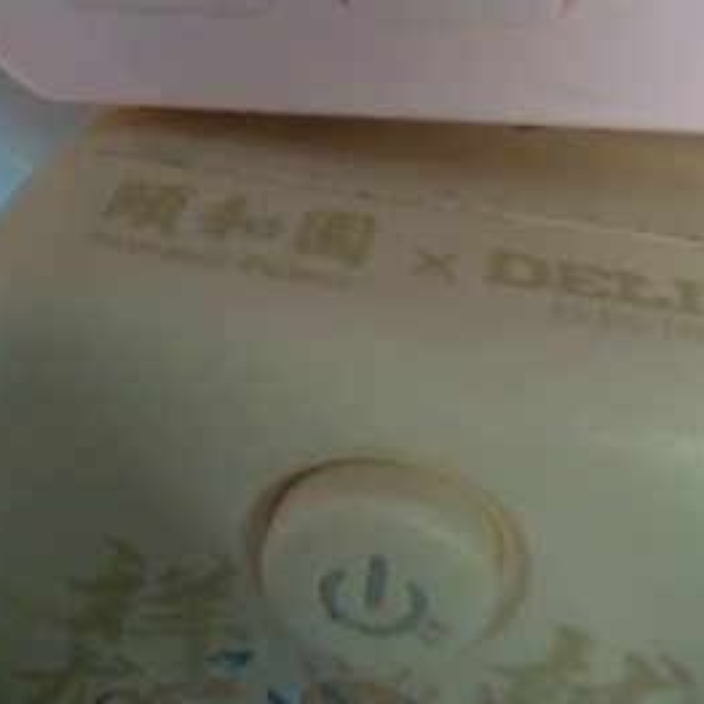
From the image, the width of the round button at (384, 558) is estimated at 13 millimeters.
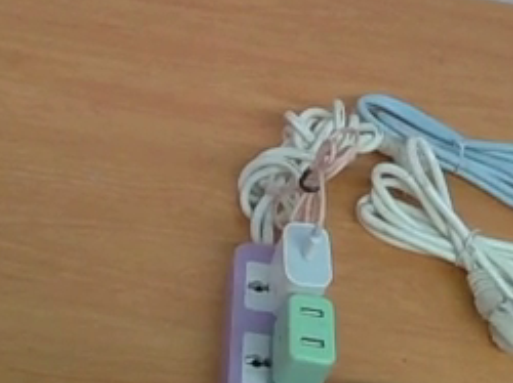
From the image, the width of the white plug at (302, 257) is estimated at 34 millimeters.
